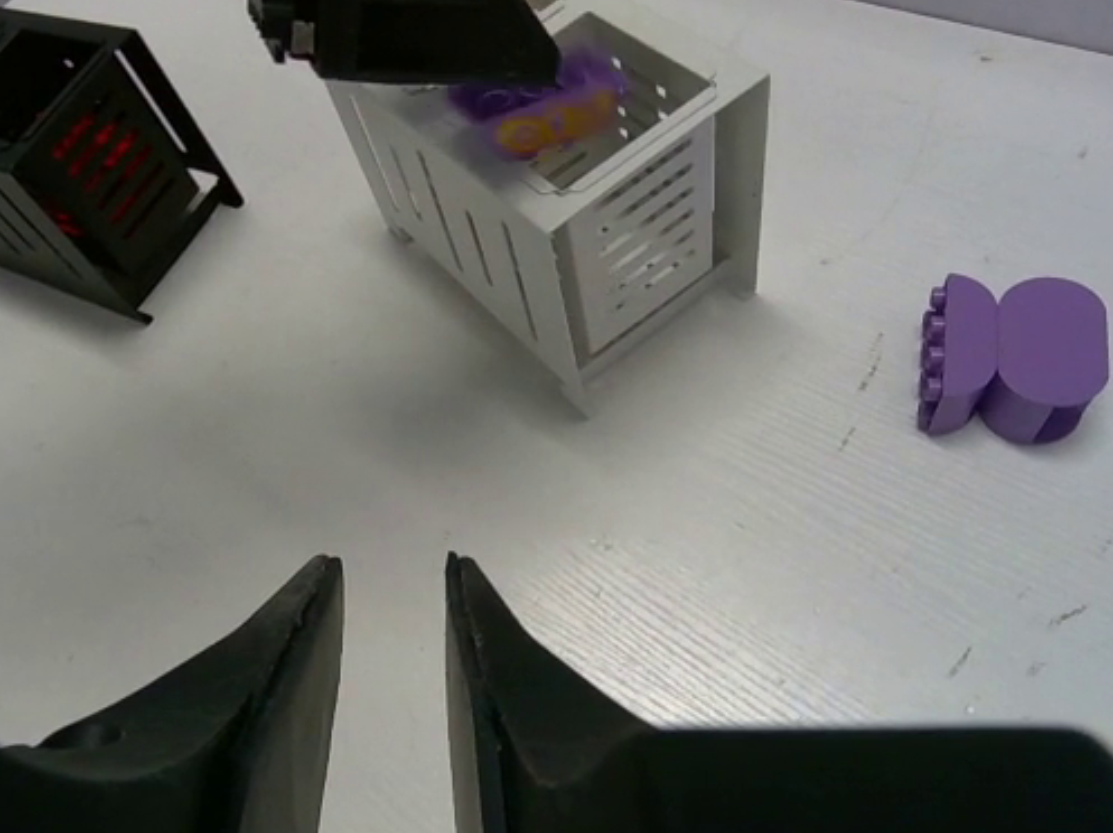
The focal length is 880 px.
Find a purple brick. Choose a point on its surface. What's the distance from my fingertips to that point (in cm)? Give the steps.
Where the fingertips would meet: pixel (393, 576), depth: about 14.9 cm
Purple brick: pixel (955, 363), depth: about 35.6 cm
Ahead = object depth - fingertip depth = 35.6 - 14.9 = 20.7 cm
Right of the fingertips: about 22.1 cm
Down from the fingertips: about -6.4 cm
Straight-line distance = sqrt(ahead^2 + right^2 + down^2) = sqrt(20.7^2 + 22.1^2 + (-6.4)^2) = 30.9 cm
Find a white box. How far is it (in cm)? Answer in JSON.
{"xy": [587, 247], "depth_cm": 34.2}
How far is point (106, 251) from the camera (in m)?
0.51
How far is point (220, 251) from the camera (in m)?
0.56
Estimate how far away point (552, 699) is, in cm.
8.7
